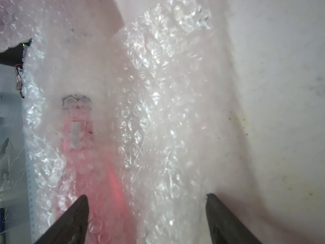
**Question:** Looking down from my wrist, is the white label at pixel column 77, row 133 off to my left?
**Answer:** Yep.

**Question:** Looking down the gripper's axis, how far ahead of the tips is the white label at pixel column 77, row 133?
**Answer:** 5.0 cm.

